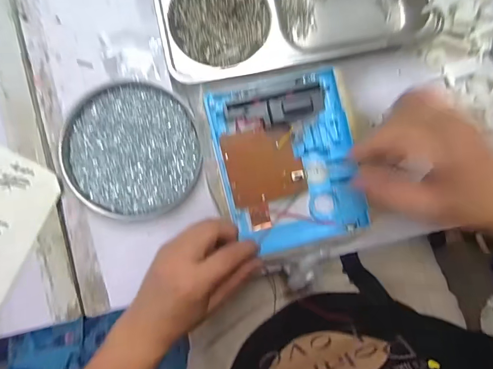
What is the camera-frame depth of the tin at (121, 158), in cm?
36.1
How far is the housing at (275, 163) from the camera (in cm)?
33.7
